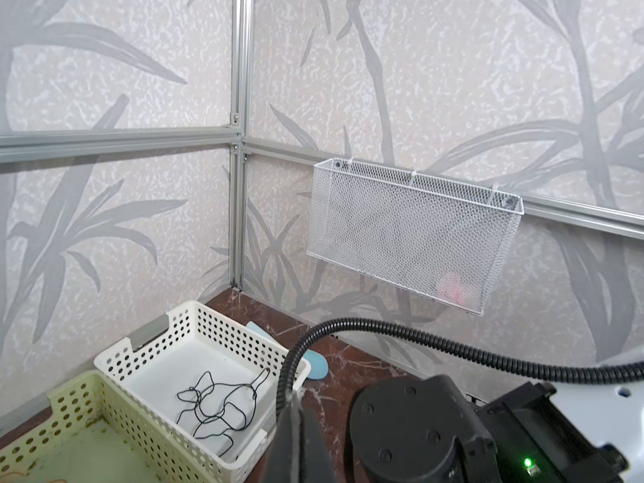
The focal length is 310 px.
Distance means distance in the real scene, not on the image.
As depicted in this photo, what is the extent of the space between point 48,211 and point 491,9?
2.459 ft

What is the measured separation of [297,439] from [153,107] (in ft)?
2.09

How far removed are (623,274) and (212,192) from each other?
805mm

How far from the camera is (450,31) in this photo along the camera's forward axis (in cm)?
54.7

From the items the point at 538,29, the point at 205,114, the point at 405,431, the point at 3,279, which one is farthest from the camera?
the point at 205,114

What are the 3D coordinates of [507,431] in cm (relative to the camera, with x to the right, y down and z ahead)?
(11.9, 11.5, 20.8)

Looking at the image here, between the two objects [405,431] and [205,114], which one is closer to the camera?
[405,431]

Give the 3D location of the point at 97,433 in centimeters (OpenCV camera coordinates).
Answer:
(-34.5, 27.5, 44.6)

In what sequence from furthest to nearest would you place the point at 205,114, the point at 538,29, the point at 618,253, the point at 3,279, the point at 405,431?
the point at 205,114, the point at 618,253, the point at 538,29, the point at 3,279, the point at 405,431

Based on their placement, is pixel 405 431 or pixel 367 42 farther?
pixel 367 42

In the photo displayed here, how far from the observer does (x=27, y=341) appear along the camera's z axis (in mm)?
459

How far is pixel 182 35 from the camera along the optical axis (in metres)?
0.57

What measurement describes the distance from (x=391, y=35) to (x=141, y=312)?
0.72 m

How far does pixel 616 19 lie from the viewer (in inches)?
18.41

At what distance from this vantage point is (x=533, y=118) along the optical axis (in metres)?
0.54

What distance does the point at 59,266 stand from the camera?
479mm

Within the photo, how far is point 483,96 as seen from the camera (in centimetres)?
55.4

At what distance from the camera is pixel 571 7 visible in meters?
0.48

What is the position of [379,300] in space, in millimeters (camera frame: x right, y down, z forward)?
(132, 131, 745)

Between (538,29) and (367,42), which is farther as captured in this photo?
(367,42)

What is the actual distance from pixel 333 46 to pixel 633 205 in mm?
563

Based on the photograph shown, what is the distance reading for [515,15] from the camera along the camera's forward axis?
0.51 metres

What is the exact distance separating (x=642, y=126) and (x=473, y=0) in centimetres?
30.2
